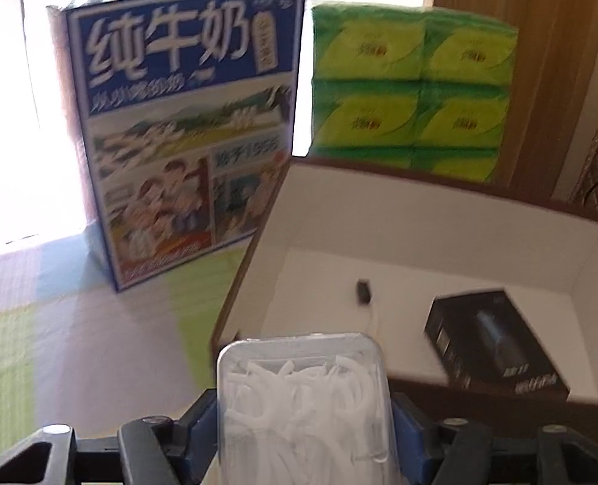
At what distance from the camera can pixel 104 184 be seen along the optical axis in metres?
0.372

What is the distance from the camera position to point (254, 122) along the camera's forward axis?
1.462 ft

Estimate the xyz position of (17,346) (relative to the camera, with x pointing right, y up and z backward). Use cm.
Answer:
(-27.6, -9.4, -37.5)

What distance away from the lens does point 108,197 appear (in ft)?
1.251

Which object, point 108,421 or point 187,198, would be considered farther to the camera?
point 187,198

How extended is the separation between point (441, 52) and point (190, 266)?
379mm

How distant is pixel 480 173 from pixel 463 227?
0.585ft

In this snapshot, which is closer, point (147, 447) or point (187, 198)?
point (147, 447)

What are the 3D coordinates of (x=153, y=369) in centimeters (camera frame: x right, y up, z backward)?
(-12.8, -10.9, -37.4)

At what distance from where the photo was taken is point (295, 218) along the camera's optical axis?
1.595 feet

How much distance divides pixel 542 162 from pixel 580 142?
0.385 feet

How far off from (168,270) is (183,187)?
9.9 cm

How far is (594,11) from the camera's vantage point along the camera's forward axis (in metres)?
0.692

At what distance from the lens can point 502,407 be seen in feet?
0.761

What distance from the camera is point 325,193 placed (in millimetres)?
461

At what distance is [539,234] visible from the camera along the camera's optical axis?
1.430ft

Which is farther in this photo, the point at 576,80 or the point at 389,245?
the point at 576,80
